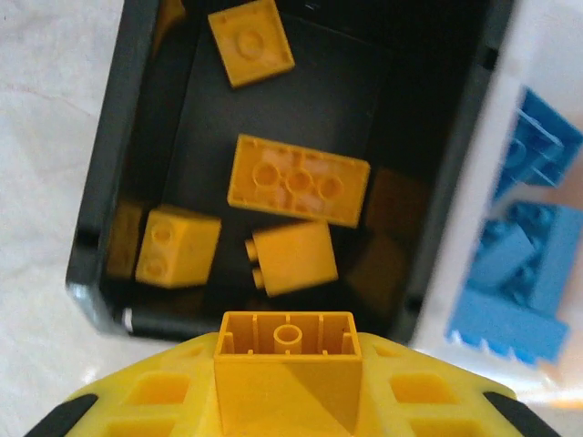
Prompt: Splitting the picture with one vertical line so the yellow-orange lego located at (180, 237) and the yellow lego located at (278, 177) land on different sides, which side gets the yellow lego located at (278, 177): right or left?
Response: right

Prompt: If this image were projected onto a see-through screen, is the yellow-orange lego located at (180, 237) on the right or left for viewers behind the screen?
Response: right

